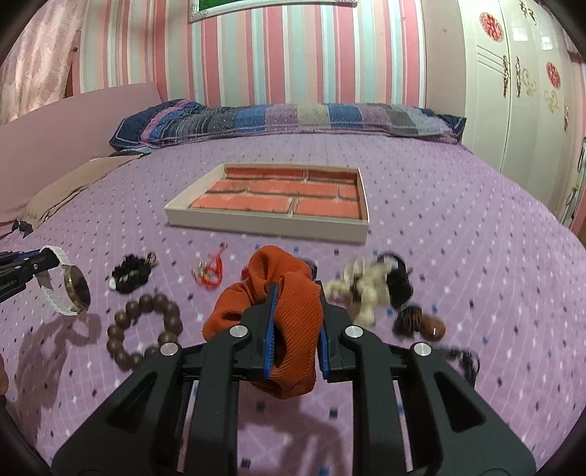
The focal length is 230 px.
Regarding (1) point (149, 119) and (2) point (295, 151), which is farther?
(1) point (149, 119)

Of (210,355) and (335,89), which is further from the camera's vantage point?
(335,89)

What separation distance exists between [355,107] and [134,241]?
3.921 feet

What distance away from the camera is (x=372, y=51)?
122.4 centimetres

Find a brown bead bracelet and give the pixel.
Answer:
[145, 331]

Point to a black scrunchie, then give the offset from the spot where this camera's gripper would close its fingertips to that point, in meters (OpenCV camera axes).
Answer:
(130, 278), offset (-0.209, 0.022, 0.104)

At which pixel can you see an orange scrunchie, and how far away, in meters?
(283, 293), 0.091 meters

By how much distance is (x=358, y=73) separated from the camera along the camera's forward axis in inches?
53.28

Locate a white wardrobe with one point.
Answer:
(520, 84)

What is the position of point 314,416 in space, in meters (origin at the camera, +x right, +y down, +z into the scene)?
(0.016, 0.133, 0.125)

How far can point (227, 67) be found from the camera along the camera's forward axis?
4.634 feet

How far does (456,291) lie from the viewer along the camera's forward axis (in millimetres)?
211

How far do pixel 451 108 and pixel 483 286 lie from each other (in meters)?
1.424

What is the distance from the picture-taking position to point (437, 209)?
1.243 ft

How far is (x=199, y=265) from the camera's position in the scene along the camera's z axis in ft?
0.895

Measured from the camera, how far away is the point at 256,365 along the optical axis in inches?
2.40

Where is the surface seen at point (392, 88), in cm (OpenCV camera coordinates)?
(78.3, -113.0, 137.3)

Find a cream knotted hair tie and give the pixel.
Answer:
(366, 289)

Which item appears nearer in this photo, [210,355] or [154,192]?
[210,355]

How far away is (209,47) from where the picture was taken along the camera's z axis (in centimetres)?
129.7

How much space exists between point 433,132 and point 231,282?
129.6 centimetres

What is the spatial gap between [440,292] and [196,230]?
364mm
